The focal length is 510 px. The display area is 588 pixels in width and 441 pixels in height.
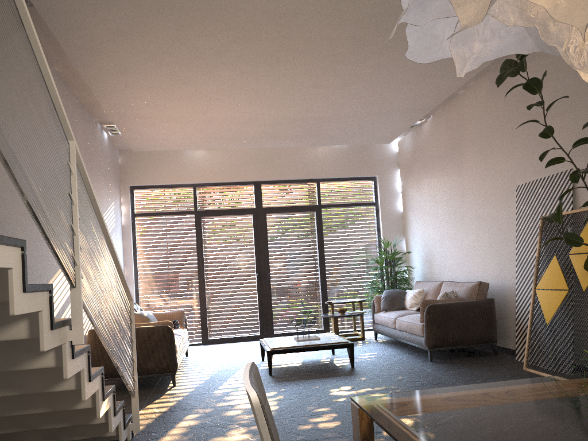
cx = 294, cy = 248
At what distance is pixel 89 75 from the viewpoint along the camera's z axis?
5.44 m

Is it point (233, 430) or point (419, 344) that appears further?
point (419, 344)

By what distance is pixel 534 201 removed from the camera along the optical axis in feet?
18.4

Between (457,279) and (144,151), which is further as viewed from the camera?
(144,151)

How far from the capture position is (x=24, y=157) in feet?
6.12

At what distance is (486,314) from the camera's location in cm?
619

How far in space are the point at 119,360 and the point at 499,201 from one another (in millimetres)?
4961

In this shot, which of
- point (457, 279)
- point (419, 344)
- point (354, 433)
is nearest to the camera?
point (354, 433)

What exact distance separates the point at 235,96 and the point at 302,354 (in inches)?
144

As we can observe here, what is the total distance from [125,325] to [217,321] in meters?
5.66

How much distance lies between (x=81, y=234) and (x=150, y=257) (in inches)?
264

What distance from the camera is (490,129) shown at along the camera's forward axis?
647 cm

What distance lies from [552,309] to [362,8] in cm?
338

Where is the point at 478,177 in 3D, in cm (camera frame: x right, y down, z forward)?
(248, -96, 684)

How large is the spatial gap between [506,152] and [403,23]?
7.50 feet

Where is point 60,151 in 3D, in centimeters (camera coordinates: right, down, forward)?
(-106, -44, 231)

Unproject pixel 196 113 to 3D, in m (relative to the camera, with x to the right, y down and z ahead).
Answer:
(-1.33, -1.83, 6.90)

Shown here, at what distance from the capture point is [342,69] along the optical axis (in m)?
5.74

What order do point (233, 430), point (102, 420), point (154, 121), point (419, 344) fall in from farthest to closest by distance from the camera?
point (154, 121) > point (419, 344) > point (233, 430) > point (102, 420)

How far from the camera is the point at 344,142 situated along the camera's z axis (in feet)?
29.5

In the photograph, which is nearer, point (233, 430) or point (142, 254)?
point (233, 430)

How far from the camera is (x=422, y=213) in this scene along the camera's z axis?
8.75 m

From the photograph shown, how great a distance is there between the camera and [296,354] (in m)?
7.33
